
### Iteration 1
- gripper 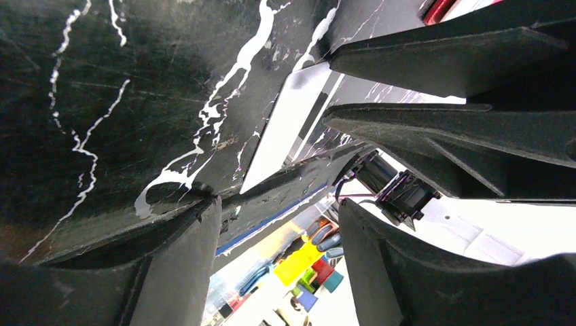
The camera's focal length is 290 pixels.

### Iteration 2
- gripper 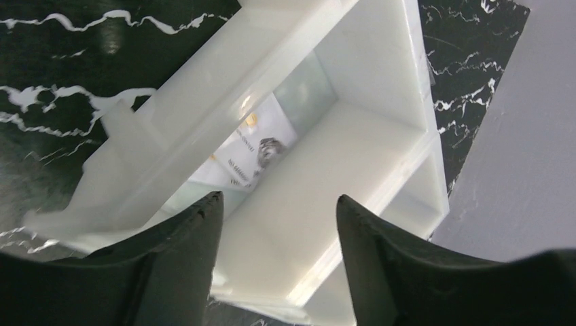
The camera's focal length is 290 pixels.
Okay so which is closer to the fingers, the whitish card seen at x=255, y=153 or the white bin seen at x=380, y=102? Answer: the whitish card
